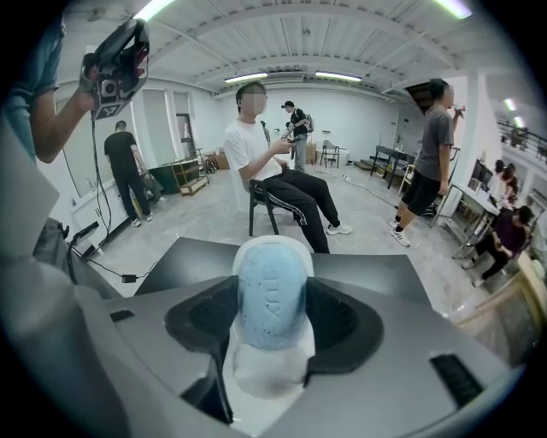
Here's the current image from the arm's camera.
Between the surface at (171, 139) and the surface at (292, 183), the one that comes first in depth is the surface at (292, 183).
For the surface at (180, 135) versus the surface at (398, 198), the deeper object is the surface at (180, 135).
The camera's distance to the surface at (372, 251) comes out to 1.14 m.
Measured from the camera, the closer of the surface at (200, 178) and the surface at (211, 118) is the surface at (200, 178).
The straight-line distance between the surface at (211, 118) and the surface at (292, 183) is 4.32 m.
